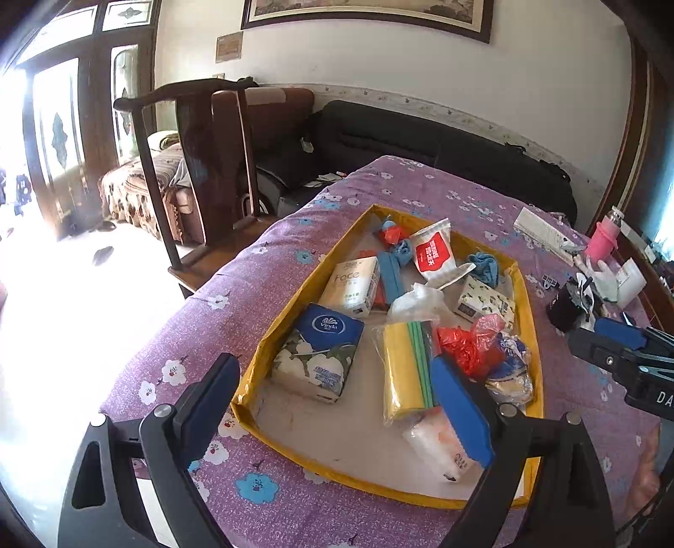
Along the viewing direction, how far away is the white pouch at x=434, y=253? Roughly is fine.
28 centimetres.
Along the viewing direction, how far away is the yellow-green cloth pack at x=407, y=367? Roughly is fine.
18 centimetres.
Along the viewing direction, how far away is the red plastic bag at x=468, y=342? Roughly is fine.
19 centimetres.
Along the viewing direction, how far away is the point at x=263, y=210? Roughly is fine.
133 centimetres.
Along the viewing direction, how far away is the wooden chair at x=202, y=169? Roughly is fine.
62 centimetres.
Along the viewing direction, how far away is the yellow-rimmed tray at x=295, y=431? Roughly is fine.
16 centimetres.
